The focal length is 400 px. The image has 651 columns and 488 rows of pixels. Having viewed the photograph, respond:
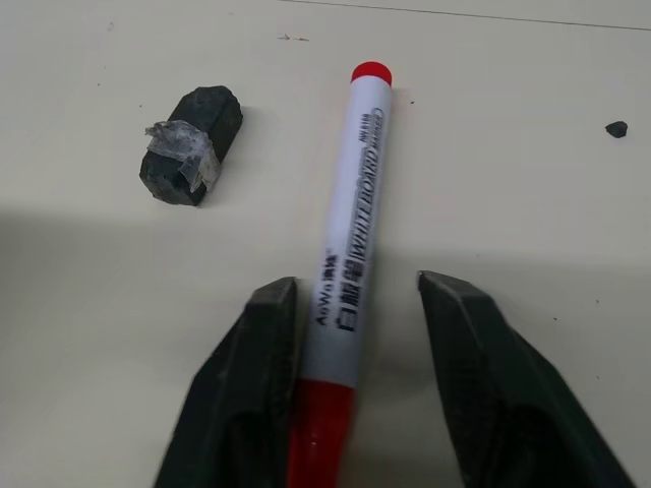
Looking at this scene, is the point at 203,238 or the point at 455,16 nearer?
the point at 203,238

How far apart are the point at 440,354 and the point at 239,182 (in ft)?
0.26

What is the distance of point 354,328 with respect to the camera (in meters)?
0.10

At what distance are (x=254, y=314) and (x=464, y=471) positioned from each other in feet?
0.16

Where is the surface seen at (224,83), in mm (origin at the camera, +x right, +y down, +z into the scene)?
(-36, -60, 147)

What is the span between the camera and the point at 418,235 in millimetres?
115

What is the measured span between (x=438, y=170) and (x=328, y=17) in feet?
0.29

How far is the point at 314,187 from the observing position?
0.408 feet

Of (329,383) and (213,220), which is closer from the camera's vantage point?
(329,383)

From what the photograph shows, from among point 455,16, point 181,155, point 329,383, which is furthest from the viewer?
point 455,16

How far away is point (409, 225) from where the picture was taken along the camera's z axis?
0.383ft

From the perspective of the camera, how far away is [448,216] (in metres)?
0.12

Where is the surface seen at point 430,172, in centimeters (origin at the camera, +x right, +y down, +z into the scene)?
(3.5, -2.3, 12.6)

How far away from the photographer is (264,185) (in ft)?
0.41

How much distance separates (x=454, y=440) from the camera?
7.6cm

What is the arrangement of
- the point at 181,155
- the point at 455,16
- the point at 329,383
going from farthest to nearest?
1. the point at 455,16
2. the point at 181,155
3. the point at 329,383

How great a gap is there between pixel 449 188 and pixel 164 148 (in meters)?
0.09

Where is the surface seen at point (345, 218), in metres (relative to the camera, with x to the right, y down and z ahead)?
(0.007, -0.008, 0.108)

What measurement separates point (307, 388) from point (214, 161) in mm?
75

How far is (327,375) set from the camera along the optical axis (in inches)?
3.55

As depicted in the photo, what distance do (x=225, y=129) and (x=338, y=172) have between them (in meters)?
0.04

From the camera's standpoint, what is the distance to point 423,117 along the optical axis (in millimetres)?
137

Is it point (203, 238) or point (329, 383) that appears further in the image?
point (203, 238)
